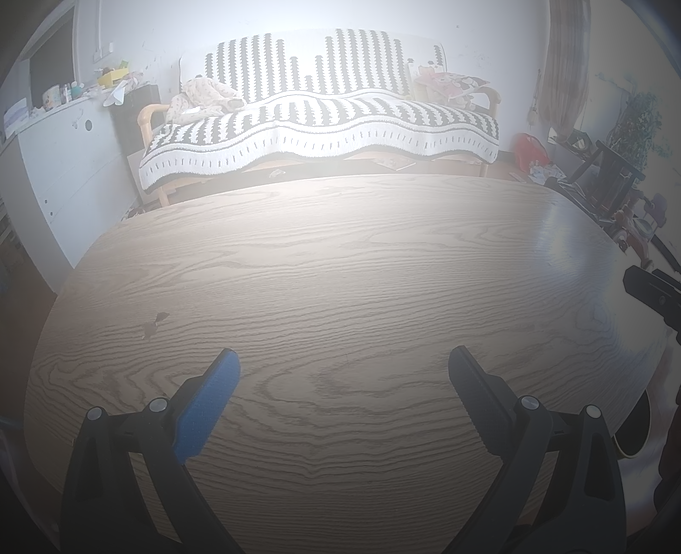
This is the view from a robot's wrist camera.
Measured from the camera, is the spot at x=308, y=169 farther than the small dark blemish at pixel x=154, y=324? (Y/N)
Y

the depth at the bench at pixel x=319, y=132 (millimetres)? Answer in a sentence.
I'd say 890 mm.

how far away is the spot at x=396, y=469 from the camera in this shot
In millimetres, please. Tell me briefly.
Roughly 154 mm from the viewpoint.

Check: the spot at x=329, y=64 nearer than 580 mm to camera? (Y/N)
N

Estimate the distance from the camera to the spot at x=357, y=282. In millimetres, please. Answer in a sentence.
That's 285 mm.

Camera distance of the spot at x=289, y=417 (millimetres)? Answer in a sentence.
That's 184 mm.

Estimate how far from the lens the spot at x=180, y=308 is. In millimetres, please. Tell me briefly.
Roughly 256 mm.

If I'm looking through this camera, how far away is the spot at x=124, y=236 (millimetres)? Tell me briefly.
366 mm, roughly.

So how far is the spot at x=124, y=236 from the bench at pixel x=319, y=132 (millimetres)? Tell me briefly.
Best guess: 779 mm.

